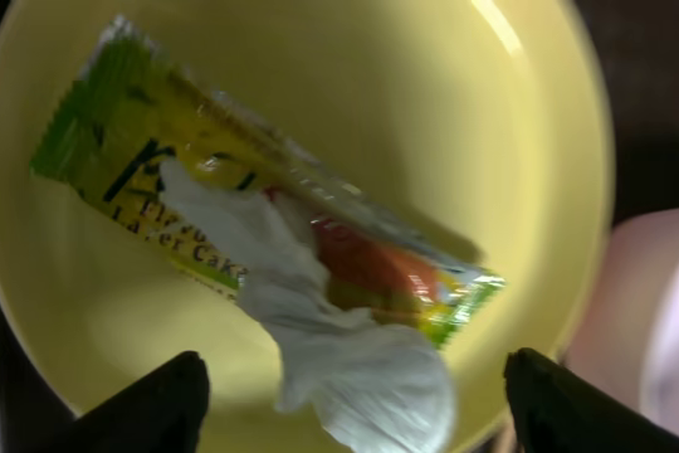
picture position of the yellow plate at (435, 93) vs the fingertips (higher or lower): Higher.
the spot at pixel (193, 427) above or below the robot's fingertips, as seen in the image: Below.
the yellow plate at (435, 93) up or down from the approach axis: Up.
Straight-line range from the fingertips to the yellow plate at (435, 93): 97 millimeters.
